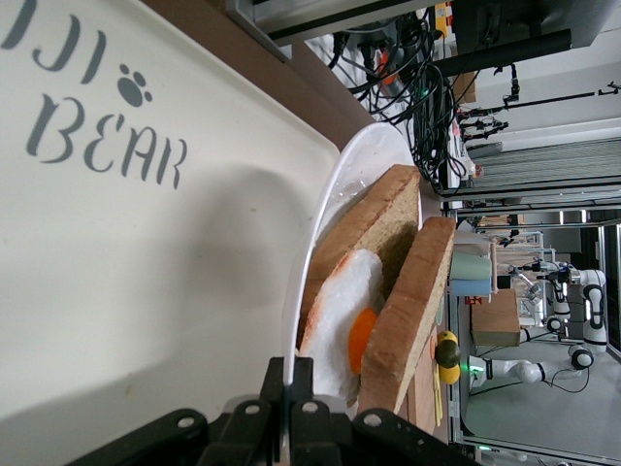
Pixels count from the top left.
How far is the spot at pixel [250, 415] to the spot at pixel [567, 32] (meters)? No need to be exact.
It's about 1.03 meters.
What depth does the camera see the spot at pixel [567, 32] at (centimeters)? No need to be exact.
It's roughly 81 centimeters from the lens.
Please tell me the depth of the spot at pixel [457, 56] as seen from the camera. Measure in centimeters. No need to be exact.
About 91 centimeters from the camera.
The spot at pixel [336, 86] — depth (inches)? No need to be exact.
Close to 18 inches.
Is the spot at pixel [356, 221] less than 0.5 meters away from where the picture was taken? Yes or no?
yes
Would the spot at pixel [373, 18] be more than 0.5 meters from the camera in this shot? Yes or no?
no
